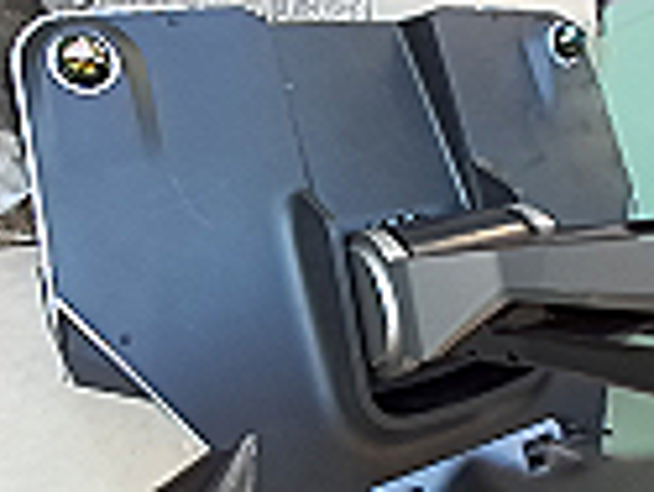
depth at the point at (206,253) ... 42 cm.
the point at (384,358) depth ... 39 cm.
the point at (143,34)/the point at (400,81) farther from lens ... The point at (400,81).
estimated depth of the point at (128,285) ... 39 cm.
